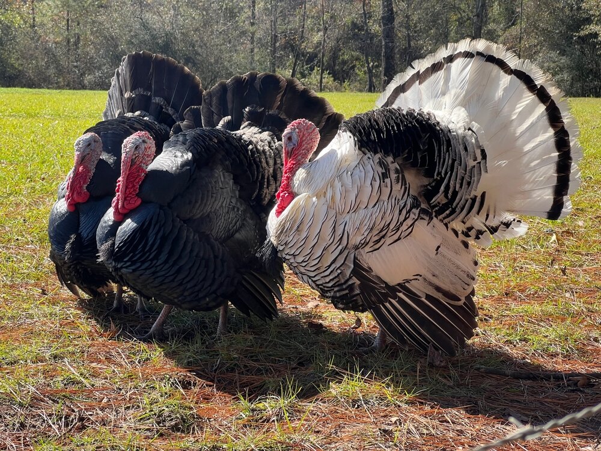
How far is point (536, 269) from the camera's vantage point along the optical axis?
4918 mm

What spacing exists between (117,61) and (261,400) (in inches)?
1160

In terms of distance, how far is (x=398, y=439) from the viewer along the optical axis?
9.09 ft

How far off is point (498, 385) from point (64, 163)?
632 centimetres

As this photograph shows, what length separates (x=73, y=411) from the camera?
9.62 feet

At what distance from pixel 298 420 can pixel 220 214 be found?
1.50 metres

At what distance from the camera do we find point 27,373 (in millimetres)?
3213

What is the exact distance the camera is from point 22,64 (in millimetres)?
31484

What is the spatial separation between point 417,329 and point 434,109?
53.3 inches

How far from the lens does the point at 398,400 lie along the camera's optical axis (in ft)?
10.3

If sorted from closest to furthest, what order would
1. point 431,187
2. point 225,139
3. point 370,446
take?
point 370,446 < point 431,187 < point 225,139

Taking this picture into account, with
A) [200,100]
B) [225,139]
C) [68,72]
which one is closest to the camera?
[225,139]

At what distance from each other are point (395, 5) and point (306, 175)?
32349 mm

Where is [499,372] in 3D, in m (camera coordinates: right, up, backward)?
(1.18, -0.87, -3.46)

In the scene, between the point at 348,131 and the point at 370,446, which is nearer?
the point at 370,446

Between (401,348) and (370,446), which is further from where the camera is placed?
(401,348)

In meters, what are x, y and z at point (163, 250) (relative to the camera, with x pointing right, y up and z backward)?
(-0.82, -0.15, -3.48)

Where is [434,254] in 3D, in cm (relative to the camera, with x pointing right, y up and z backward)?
(80, -17, -346)

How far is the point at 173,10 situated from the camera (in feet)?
91.5

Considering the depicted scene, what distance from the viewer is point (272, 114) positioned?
460 centimetres

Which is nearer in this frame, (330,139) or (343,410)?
(343,410)

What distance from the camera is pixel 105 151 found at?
4277 millimetres

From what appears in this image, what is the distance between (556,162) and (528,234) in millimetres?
2444
